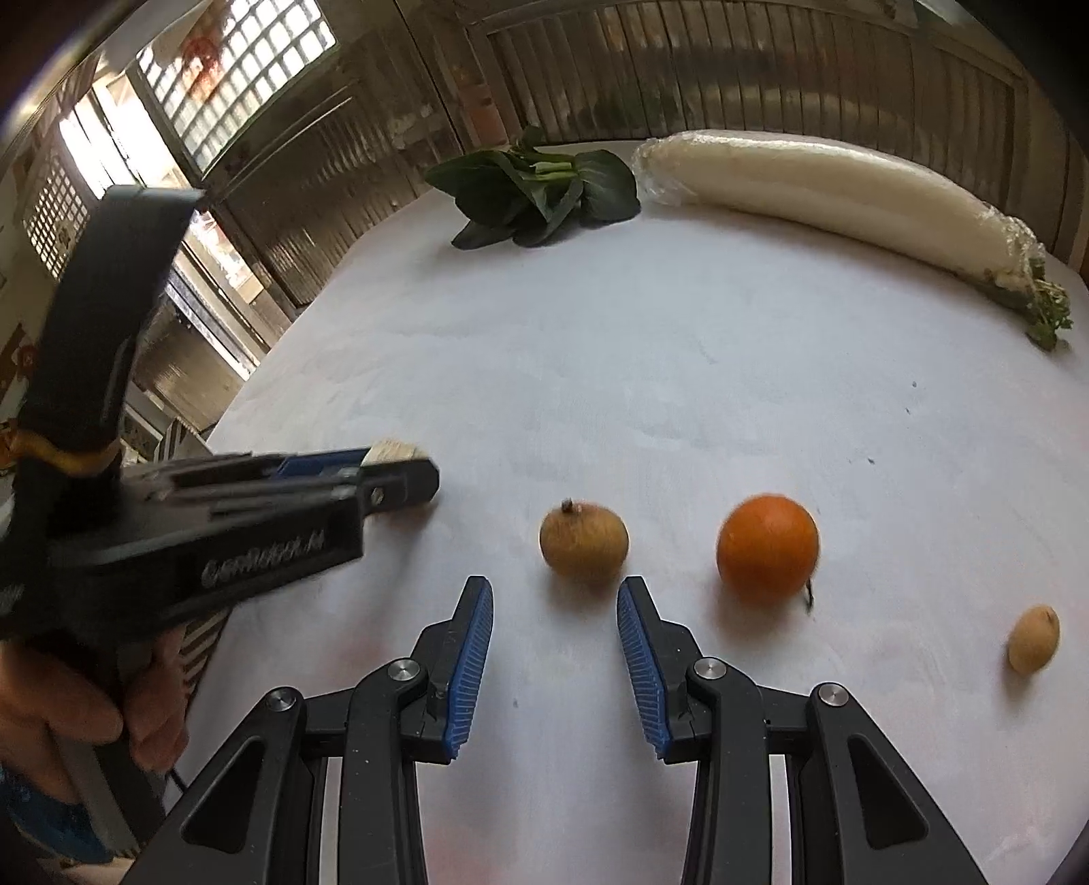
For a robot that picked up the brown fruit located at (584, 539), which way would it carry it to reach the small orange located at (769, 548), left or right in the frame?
right

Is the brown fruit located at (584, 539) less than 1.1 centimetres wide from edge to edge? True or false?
false

